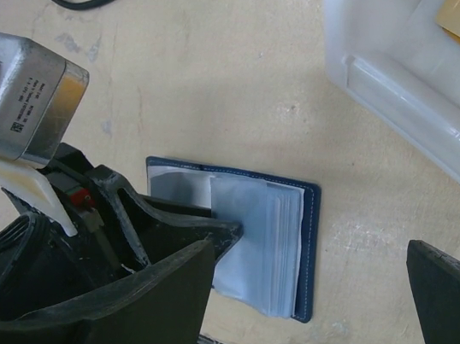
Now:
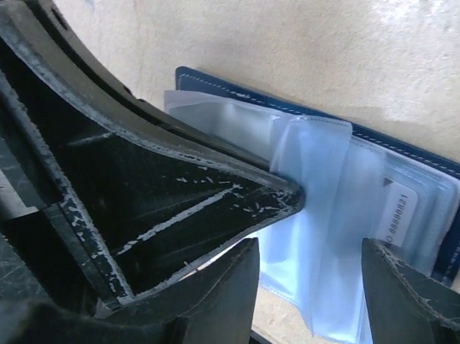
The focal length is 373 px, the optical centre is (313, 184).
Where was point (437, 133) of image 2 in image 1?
[312, 175]
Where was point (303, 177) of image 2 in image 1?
[247, 214]
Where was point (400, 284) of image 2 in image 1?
on the gripper
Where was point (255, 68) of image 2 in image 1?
[213, 157]
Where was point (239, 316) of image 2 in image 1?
on the gripper
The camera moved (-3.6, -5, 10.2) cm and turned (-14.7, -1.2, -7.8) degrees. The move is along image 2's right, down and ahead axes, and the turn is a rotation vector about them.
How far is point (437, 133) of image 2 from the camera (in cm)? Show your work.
Same point in image 1: (312, 175)
Lens distortion: small
With the camera's turn undone = (312, 175) rotated by (14.7, 1.2, 7.8) degrees = (328, 77)
Parallax in x = 328 - 437 = -109 px
Pixels from centre = 328 - 313 = 15 px
Depth = (focal length * move right - pixels from centre * move ahead) / parallax = (373 * (-3.6) - 15 * 10.2) / (-109) = (-1342.8 - 153) / (-109) = -1495.8 / (-109) = 13.7 cm
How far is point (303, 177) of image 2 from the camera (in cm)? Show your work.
Same point in image 1: (247, 214)
Lens distortion: small
With the camera's turn undone = (247, 214) rotated by (14.7, 1.2, 7.8) degrees = (257, 109)
Parallax in y = 109 - 177 = -68 px
Pixels from centre = 109 - 184 = -75 px
Depth = (focal length * move down - pixels from centre * move ahead) / parallax = (373 * (-5) - (-75) * 10.2) / (-68) = (-1865 - (-765)) / (-68) = -1100 / (-68) = 16.2 cm
